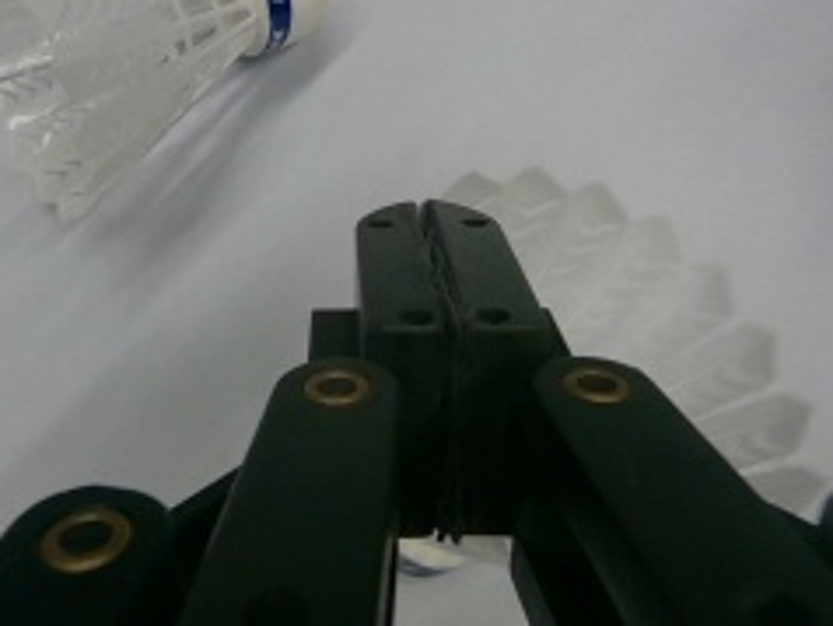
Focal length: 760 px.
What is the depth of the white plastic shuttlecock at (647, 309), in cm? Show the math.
True span ≈ 9.7 cm
Edge pixels: (502, 182), (800, 443)
Span in pixels = √((800 − 502)² + (443 − 182)²) = 396 px
Depth = focal length × true span ÷ span in pixels = 760 × 9.7 ÷ 396 = 18.6 cm
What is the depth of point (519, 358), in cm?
8.7
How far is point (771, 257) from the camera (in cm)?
19.8
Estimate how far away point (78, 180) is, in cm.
17.2
